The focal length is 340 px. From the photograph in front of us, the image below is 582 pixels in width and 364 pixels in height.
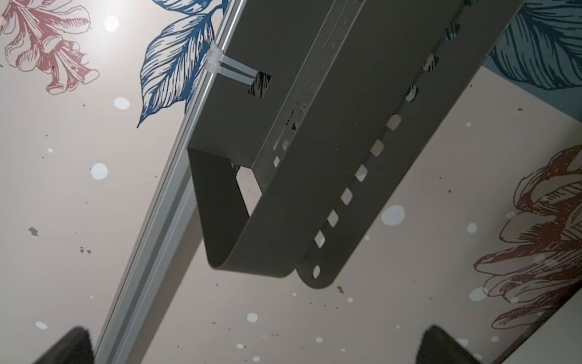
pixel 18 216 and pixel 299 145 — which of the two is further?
pixel 18 216

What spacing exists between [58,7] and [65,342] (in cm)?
27.0

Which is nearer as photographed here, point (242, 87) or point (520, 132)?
point (242, 87)

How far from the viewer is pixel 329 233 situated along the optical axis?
0.180m

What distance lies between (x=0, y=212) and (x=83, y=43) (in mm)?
189

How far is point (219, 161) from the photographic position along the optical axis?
25.2cm

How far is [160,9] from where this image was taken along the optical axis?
0.843 feet

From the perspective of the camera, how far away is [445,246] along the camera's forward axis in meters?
0.390

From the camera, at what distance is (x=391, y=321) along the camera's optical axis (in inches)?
17.01

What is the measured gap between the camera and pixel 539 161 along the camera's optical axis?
0.353 meters

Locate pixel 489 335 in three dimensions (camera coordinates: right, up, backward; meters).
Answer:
(0.228, -0.165, -0.448)

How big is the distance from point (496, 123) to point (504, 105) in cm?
1.6

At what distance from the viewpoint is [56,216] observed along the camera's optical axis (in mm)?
325

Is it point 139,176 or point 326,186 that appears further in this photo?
point 139,176

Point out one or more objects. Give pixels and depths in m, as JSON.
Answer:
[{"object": "black basket", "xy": [346, 60], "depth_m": 0.116}]

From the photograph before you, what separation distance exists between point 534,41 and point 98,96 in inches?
14.82

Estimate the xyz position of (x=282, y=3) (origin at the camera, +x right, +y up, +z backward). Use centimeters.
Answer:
(-0.6, 10.9, -21.3)

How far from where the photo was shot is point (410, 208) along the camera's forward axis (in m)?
0.366
